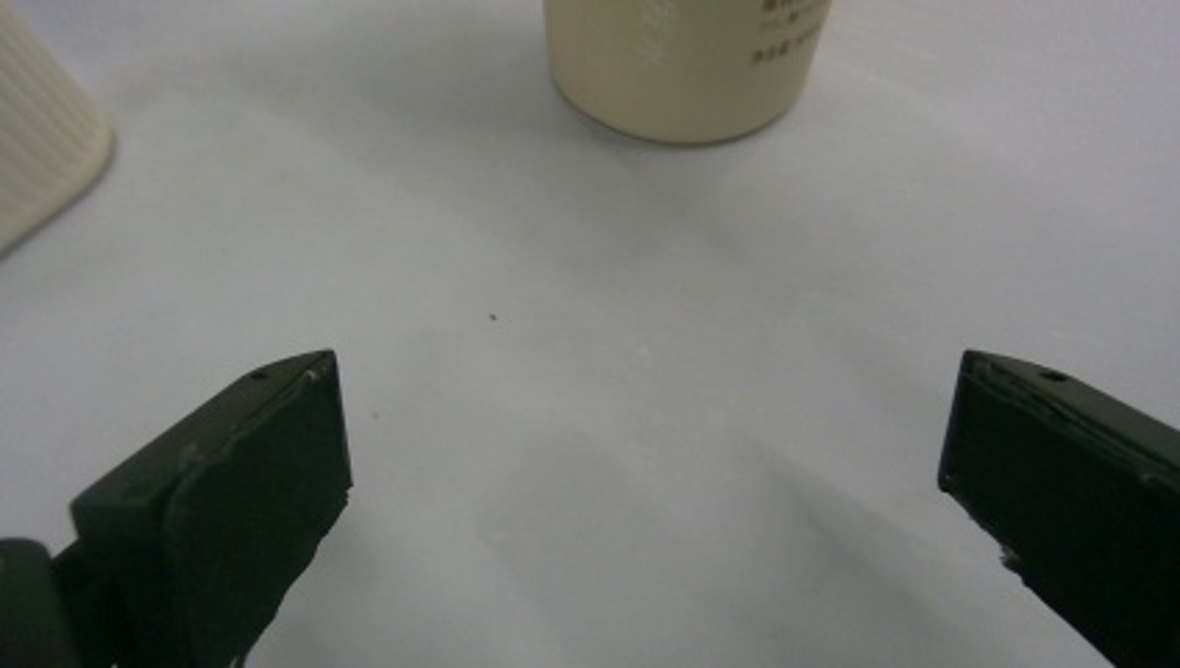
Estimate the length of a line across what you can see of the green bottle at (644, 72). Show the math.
True size ≈ 6.9 cm
Edge pixels: (552, 72), (805, 72)
Apparent size = 805 - 552 = 253 px
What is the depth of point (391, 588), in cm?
11.3
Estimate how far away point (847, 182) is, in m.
0.161
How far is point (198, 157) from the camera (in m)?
0.171
